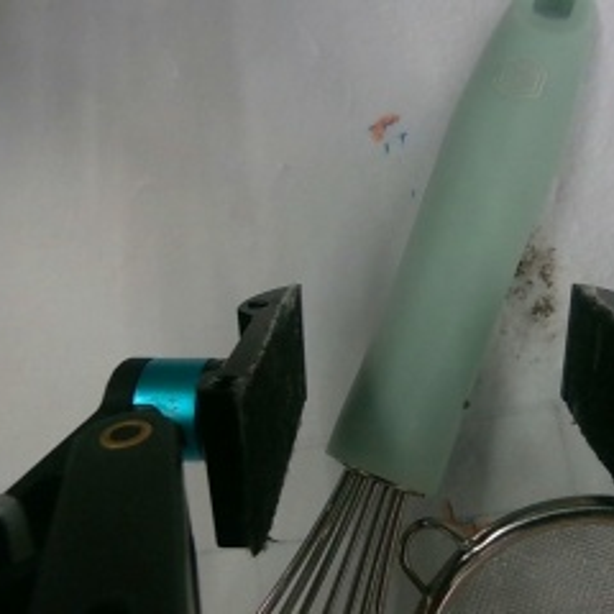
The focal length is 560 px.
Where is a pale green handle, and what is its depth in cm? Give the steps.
Location: (492, 175)
Edge pixels: (420, 215), (521, 253)
Apparent size = sqrt((521 - 420)^2 + (253 - 215)^2) = 108 px
Real size: about 2.1 cm
Depth = focal length * real size / apparent size = 560 * 2.1 / 108 = 10.9 cm
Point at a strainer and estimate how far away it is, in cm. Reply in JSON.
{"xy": [569, 556], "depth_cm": 11.2}
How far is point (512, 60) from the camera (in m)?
0.117
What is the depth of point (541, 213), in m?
0.131
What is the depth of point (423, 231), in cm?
11.2
